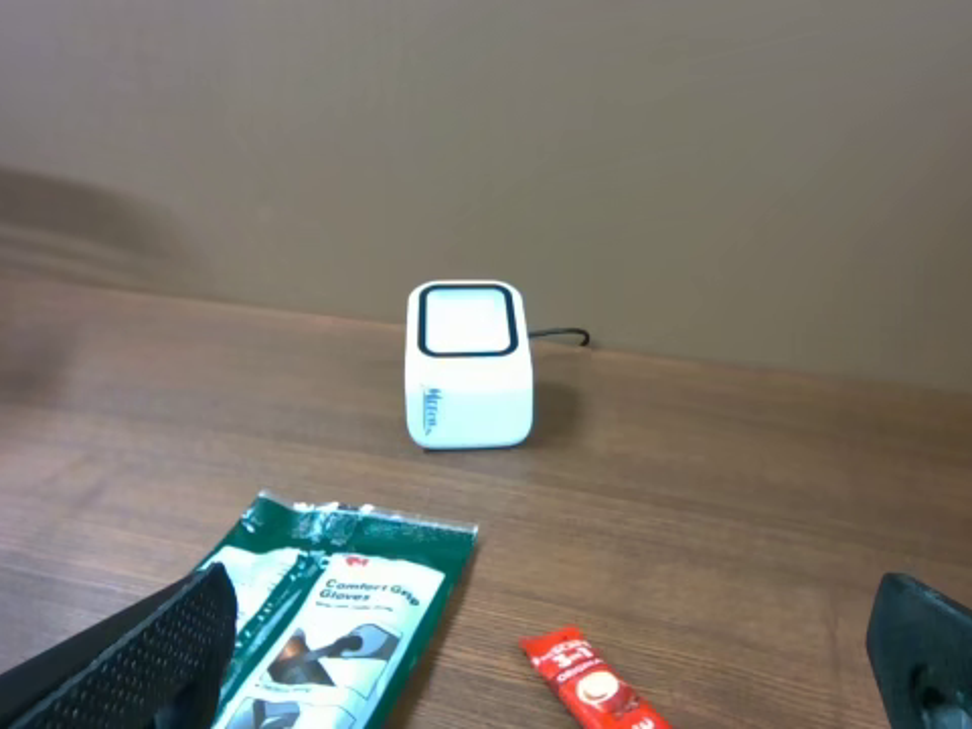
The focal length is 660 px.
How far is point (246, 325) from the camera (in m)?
0.658
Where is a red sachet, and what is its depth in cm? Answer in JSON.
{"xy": [602, 699], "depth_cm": 27.9}
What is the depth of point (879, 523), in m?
0.414
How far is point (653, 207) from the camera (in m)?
0.576
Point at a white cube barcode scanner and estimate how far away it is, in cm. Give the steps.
Location: (466, 325)
Opposite edges: (406, 365), (531, 365)
Span in the image = 531 - 406 = 125 px
Real span ≈ 8.6 cm
Distance from the camera = focal length · real span / span in the image = 660 · 8.6 / 125 = 45.4 cm
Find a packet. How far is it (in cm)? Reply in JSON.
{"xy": [345, 570], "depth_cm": 33.5}
